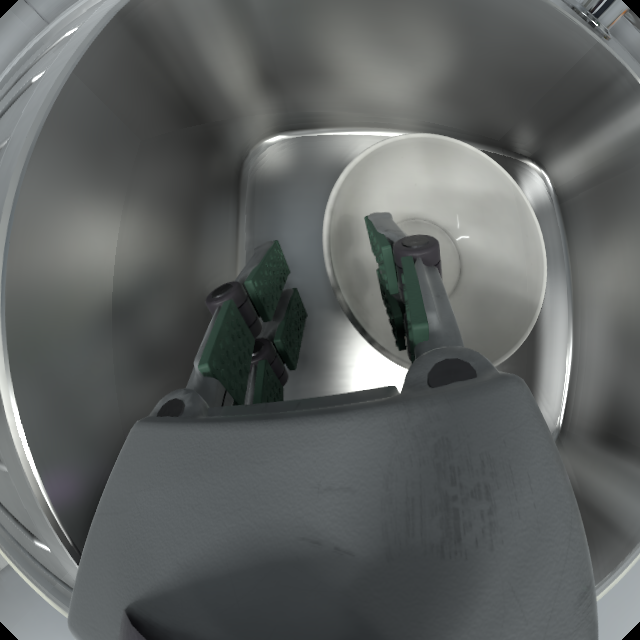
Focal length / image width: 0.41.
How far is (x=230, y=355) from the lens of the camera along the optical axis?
0.244 feet

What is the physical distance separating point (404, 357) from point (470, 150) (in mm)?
141

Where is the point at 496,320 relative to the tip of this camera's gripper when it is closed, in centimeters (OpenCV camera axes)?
(11.7, 1.7, 2.9)

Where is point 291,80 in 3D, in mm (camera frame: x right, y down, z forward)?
(-20, -171, 133)

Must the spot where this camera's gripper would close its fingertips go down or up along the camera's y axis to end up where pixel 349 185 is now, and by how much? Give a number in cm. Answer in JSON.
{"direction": "up", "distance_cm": 6.1}

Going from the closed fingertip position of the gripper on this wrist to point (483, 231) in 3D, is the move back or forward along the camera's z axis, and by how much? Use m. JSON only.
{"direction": "forward", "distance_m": 0.041}

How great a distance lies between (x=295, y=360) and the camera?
0.124m

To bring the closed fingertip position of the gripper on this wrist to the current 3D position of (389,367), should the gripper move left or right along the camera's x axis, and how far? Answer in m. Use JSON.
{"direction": "right", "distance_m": 0.048}

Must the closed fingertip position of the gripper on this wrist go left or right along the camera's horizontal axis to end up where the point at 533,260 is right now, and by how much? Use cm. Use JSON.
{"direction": "right", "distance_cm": 14.0}

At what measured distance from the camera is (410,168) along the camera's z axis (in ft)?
0.508

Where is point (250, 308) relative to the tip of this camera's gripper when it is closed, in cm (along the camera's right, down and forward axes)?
(-3.3, 1.3, -2.9)

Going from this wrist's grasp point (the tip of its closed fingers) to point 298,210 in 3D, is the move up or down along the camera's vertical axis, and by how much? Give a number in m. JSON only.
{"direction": "up", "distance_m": 0.069}

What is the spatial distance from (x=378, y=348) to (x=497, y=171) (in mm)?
145

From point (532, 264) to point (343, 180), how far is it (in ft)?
0.455

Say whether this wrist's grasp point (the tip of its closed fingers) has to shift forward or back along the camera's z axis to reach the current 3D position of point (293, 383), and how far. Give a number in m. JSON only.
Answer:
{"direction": "forward", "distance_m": 0.073}

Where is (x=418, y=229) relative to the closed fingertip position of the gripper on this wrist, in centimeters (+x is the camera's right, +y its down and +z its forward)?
(7.0, -5.3, 6.0)

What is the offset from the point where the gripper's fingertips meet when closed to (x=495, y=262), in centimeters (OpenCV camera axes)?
(12.6, -2.7, 3.9)

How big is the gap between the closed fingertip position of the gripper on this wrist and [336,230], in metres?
0.040

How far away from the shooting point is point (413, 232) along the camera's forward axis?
0.188 m

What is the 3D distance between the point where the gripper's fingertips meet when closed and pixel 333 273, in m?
0.006
